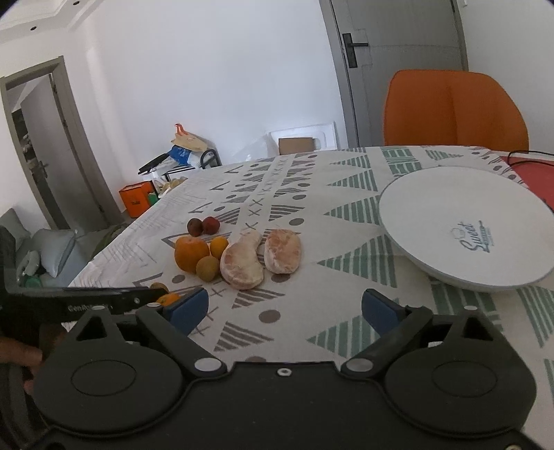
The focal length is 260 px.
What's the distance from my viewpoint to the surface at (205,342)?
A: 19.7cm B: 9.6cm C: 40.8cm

A

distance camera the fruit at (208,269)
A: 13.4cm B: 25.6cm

B

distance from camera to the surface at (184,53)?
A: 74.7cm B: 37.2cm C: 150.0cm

C

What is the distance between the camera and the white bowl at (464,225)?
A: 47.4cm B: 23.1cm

B

